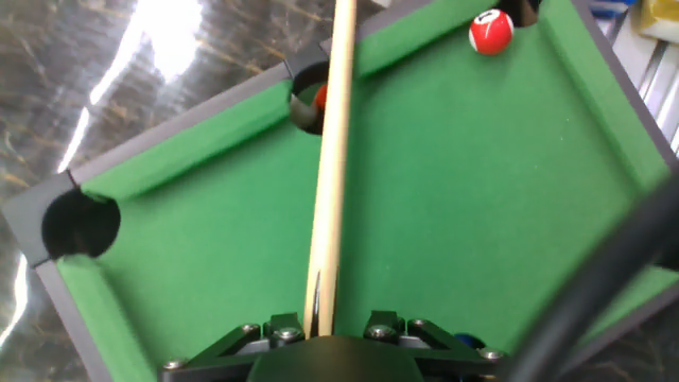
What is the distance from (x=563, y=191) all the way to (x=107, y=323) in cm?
26.8

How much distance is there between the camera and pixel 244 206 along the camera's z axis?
10.87 inches

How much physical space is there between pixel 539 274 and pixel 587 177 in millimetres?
67

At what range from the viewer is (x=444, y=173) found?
0.949 ft

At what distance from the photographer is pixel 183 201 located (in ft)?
0.896

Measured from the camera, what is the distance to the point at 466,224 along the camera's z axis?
0.286 m

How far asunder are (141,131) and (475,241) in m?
0.231

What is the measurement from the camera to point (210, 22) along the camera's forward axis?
0.341 meters

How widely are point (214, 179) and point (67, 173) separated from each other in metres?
0.075

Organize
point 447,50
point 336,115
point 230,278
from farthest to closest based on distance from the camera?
point 447,50 → point 230,278 → point 336,115

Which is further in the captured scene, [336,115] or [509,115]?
[509,115]

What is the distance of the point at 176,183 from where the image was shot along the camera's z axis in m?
0.273

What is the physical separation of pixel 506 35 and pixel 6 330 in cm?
35.9

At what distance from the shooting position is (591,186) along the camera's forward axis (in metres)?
0.295

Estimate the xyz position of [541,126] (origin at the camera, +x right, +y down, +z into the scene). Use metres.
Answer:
(0.123, -0.037, 0.297)

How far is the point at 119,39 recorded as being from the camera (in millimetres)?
334

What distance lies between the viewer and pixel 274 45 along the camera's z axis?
34.4 cm

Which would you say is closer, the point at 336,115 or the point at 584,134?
the point at 336,115

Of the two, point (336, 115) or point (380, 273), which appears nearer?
point (336, 115)

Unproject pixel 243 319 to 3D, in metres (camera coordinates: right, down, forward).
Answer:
(-0.055, 0.075, 0.269)

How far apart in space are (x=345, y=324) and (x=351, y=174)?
86mm

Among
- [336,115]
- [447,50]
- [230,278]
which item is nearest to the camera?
[336,115]

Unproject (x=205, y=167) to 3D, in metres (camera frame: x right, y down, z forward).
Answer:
(-0.079, -0.011, 0.276)
